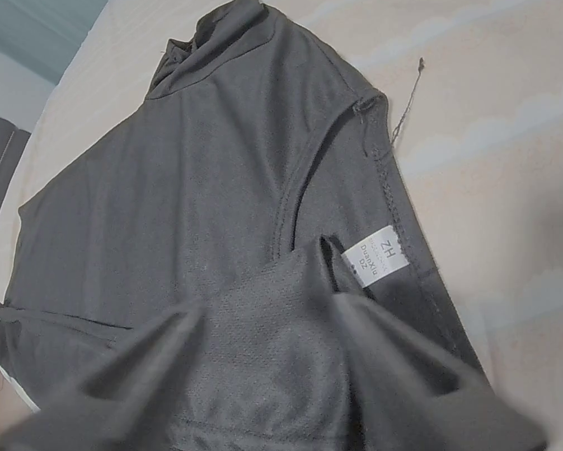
> Under 66 millimetres from the camera, the point at (404, 119)? Return a boolean.
false
> Quick sanity check: the point at (298, 53) more than 90 millimetres out from the camera? Return a boolean.
true
> Compute the depth of the point at (172, 270) in camera coordinates.
approximately 196 millimetres
